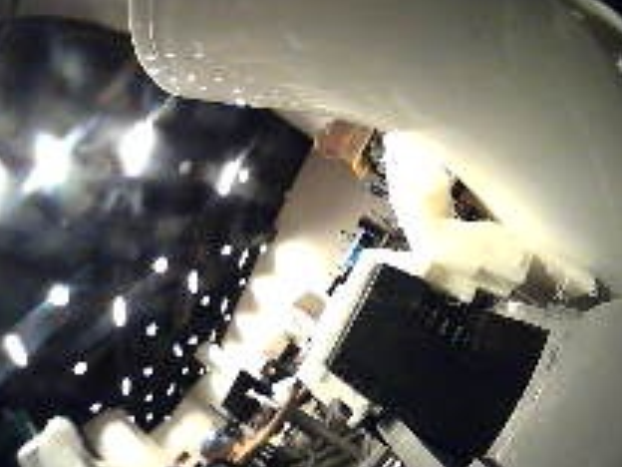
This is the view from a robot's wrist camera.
(1) How far does the camera sit from the point at (279,285)? Round it. Use a full sentence.
Solution: The point at (279,285) lies at roughly 21 ft from the camera.
(2) Where along the depth axis is the point at (112,417), counting from the camera? Round it. Use a full sentence.
Solution: The distance from the camera to the point at (112,417) comes out to 11 ft.
(3) What's the camera's distance to the point at (168,124)? Round it. Use a full sentence.
Solution: The point at (168,124) appears at a camera distance of 10 ft.
